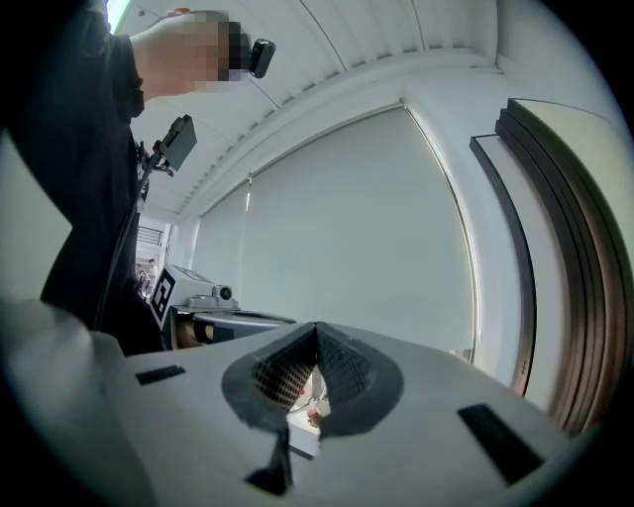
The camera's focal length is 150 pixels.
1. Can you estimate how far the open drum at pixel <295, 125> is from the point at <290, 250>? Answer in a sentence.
I don't see any open drum in this image.
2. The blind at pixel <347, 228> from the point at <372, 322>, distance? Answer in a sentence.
The distance separating the blind at pixel <347, 228> and the point at <372, 322> is roughly 58.8 centimeters.
